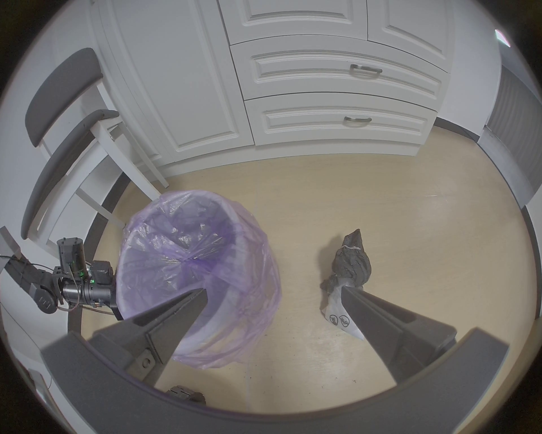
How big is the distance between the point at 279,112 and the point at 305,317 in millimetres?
609

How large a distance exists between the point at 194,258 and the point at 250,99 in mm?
490

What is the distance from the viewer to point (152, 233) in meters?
0.214

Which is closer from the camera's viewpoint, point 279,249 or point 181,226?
point 181,226

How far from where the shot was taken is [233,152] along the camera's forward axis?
59.4cm

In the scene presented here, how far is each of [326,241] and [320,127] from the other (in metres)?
0.409

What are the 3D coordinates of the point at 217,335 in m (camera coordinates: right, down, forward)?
(-0.052, 0.115, 0.113)

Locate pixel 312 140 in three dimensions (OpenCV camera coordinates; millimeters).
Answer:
(168, -309, 535)

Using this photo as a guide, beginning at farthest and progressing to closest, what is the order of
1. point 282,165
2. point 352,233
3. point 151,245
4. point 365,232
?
point 282,165
point 365,232
point 352,233
point 151,245

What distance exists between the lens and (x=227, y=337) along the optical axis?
4.73 inches

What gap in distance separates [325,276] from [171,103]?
2.426ft

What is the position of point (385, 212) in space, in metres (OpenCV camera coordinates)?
(0.374, -0.016, 0.403)

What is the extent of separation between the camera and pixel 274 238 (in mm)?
422

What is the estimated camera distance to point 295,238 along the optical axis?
1.349ft

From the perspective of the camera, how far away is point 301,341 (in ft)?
0.880

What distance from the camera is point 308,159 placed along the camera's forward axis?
1.922ft

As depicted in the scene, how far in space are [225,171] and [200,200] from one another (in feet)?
1.539

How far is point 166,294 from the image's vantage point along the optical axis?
20.4cm

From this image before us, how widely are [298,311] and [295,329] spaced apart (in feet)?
0.137

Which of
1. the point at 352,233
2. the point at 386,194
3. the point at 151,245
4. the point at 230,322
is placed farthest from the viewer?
the point at 386,194

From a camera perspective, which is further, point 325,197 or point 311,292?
point 325,197

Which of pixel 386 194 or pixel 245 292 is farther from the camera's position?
pixel 386 194

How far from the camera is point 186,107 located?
1.307 feet
